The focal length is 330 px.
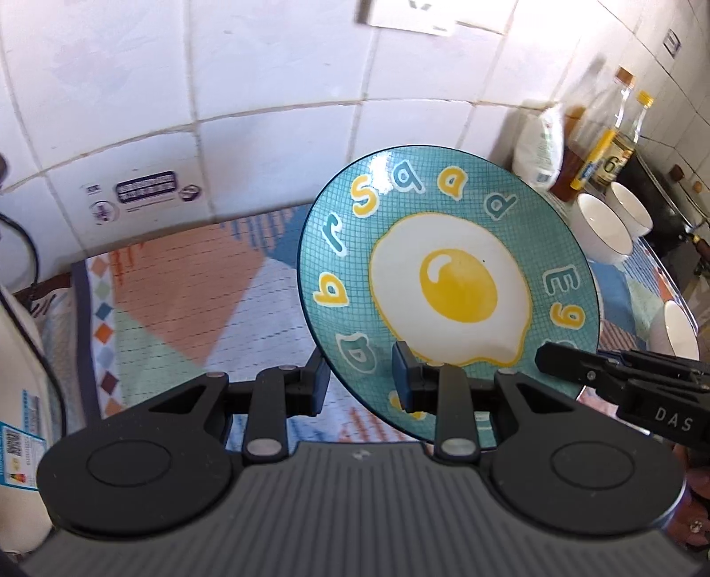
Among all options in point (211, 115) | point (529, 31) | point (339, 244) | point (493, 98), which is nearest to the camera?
point (339, 244)

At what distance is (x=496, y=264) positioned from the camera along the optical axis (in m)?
0.203

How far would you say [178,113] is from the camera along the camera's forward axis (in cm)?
21.1

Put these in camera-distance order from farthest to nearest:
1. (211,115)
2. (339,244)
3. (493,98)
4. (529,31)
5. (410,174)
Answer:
(493,98), (529,31), (211,115), (410,174), (339,244)

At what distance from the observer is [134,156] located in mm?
220

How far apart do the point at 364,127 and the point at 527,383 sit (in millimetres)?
290

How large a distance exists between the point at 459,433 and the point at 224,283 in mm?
266

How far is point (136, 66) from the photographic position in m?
0.160

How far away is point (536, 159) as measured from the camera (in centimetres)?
39.5

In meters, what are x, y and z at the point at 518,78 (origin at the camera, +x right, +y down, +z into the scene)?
(0.193, -0.239, 0.317)

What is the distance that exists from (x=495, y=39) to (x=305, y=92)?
0.208m

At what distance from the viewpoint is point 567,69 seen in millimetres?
320

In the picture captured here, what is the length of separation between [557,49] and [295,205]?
1.268ft

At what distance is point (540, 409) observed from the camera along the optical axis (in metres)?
0.077

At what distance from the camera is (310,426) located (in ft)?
0.773

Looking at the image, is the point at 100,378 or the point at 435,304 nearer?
the point at 435,304

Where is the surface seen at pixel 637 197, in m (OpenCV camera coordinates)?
(0.607, -0.171, 0.519)

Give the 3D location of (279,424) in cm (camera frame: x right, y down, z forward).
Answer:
(-1.8, 3.4, 7.0)

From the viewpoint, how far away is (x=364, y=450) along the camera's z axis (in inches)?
2.46

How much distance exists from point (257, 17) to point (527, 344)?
0.935 feet

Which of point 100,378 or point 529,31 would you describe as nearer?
point 100,378

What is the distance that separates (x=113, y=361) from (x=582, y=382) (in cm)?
34.3
